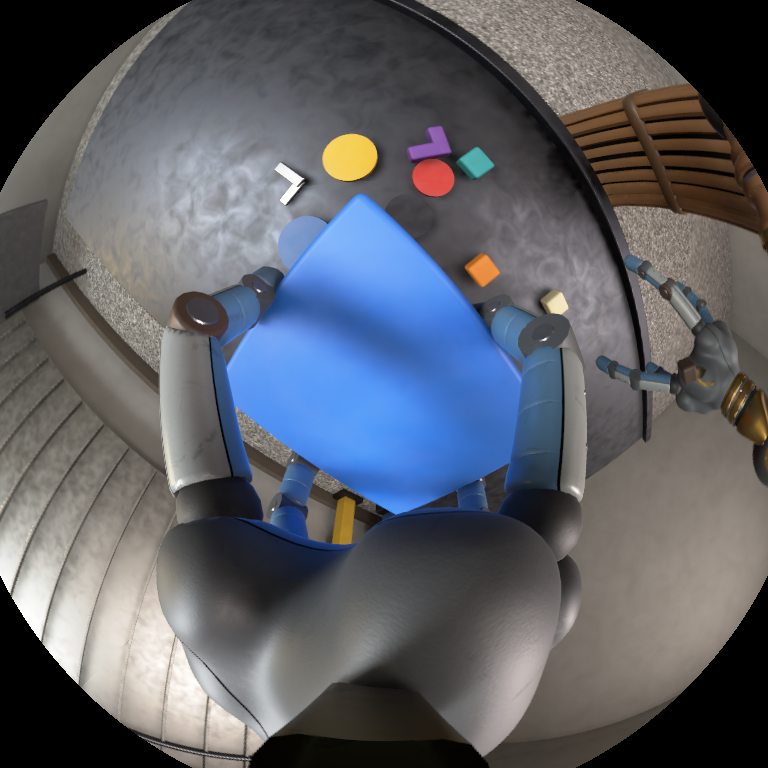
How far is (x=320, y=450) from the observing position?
6.54 inches

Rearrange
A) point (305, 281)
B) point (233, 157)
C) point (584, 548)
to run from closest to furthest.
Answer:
point (305, 281), point (233, 157), point (584, 548)

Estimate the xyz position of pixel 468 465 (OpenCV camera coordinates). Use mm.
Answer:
(57, 55, 163)

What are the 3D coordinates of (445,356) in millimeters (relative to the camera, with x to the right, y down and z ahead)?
(30, -13, 122)

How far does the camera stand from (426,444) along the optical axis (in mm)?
154

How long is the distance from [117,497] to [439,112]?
224.3cm

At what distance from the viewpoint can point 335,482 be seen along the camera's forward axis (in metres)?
2.299

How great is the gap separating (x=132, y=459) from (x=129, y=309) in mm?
1163

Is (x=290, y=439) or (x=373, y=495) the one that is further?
(x=373, y=495)

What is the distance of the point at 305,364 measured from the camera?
0.430ft

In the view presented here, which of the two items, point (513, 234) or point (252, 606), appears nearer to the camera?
point (252, 606)

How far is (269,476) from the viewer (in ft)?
7.016

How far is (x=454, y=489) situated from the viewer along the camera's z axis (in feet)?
0.586

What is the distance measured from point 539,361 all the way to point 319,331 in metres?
0.096

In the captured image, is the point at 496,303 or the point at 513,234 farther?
the point at 513,234

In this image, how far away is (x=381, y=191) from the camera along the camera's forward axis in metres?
0.382

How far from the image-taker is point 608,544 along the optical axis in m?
1.611

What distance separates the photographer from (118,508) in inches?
33.62

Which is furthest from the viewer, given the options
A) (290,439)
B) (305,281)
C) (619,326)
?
(619,326)

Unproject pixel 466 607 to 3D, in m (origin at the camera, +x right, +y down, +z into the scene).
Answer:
(0.009, 0.025, 0.020)

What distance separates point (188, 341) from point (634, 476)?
3525 mm

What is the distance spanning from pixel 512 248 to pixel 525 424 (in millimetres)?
516

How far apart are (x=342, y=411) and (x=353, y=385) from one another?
20 mm
